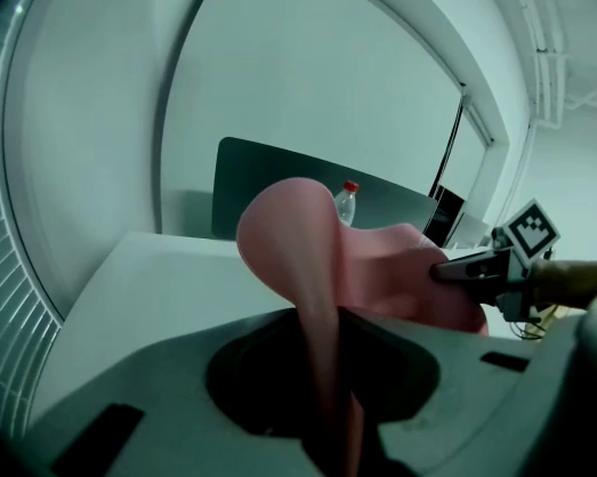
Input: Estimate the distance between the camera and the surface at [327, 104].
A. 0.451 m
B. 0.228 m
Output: A
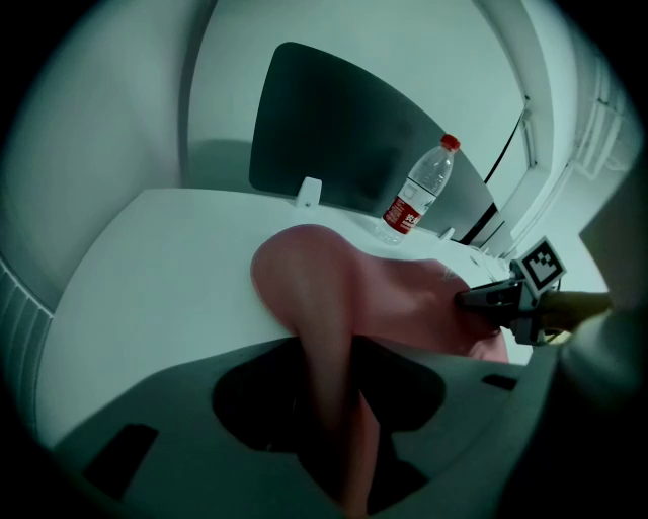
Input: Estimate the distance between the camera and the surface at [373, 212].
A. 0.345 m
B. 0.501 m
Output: A
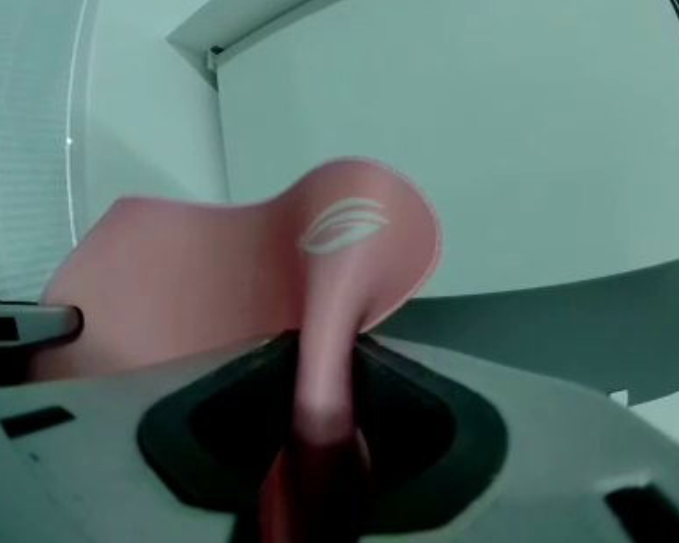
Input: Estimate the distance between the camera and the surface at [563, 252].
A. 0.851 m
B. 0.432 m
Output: B
